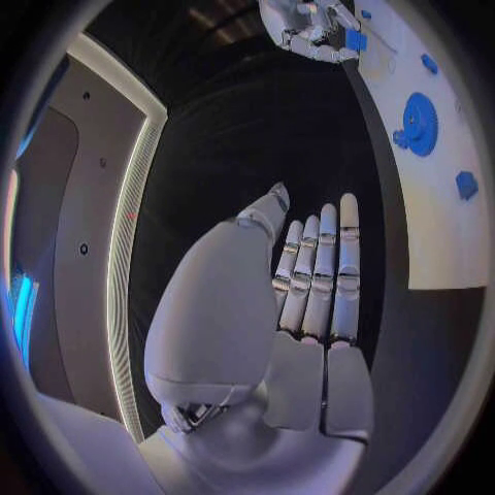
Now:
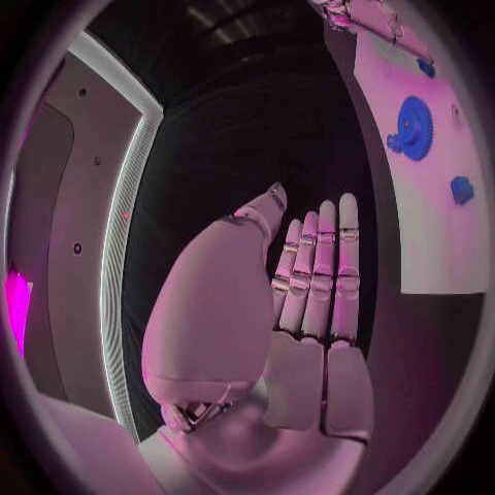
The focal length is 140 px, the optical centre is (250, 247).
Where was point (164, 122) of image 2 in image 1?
[168, 122]
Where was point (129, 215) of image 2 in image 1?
[135, 215]
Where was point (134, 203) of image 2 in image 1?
[140, 204]
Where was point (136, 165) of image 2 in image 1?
[141, 166]
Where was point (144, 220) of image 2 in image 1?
[150, 220]
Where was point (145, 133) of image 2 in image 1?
[150, 134]
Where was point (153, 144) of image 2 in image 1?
[157, 145]
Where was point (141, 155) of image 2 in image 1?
[146, 156]
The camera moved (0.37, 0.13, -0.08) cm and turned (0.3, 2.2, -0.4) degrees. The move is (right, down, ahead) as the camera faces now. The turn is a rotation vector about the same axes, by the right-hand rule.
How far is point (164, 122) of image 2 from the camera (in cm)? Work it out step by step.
Same point in image 1: (168, 122)
Lens distortion: too large to triangulate
Depth ~ 113.6 cm
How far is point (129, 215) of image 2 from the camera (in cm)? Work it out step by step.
Same point in image 1: (135, 215)
Lens distortion: too large to triangulate
Depth ~ 93.7 cm
